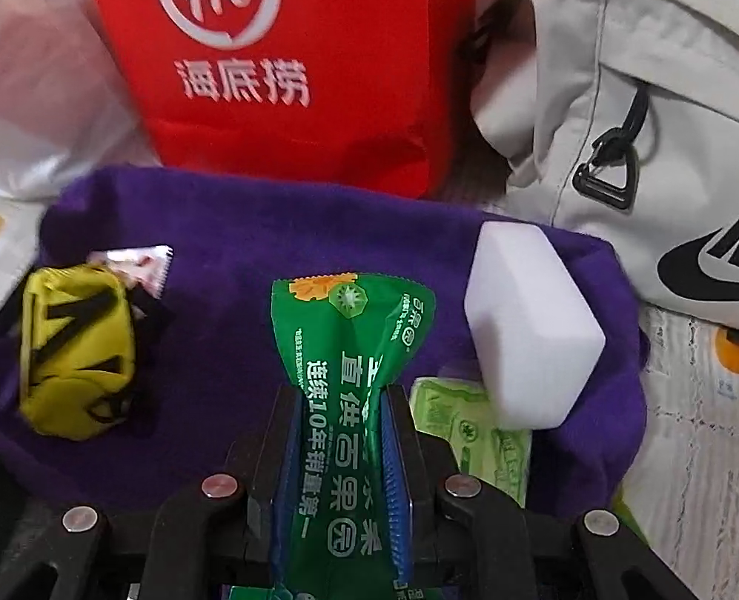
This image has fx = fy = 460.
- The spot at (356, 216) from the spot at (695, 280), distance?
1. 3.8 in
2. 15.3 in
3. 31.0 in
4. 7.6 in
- 4
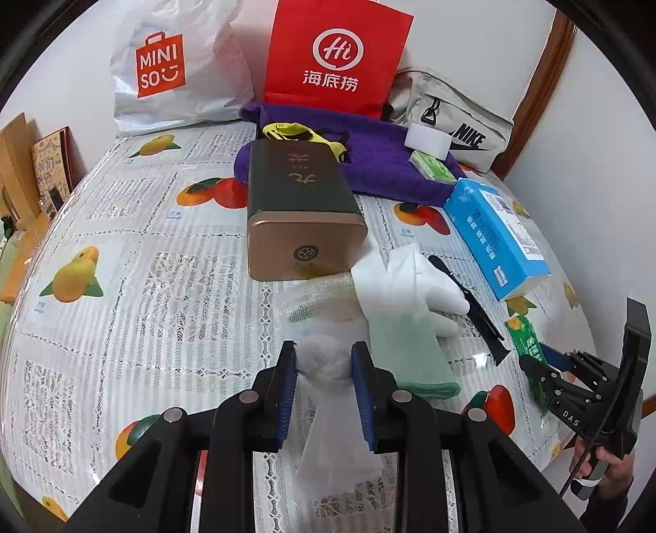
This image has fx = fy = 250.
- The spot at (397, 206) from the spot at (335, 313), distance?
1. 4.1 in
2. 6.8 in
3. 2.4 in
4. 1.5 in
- 2
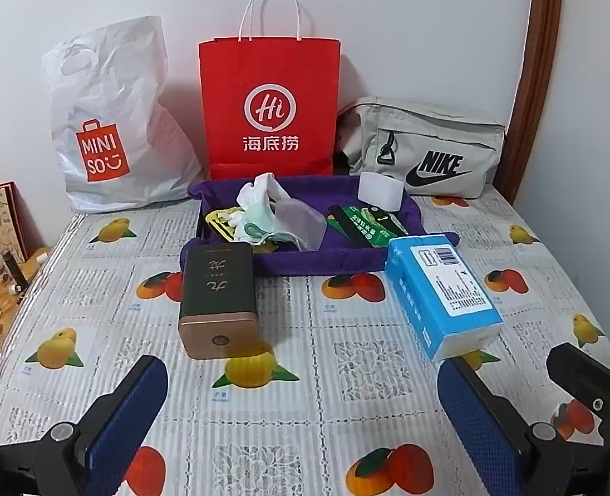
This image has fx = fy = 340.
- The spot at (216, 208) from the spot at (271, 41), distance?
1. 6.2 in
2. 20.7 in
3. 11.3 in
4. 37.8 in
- 3
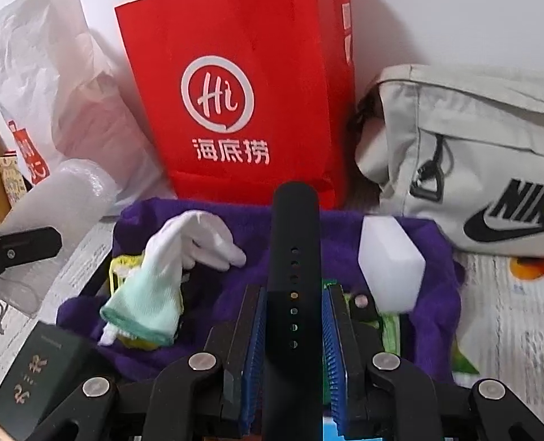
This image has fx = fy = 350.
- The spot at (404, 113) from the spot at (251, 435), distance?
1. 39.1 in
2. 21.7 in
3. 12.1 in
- 3
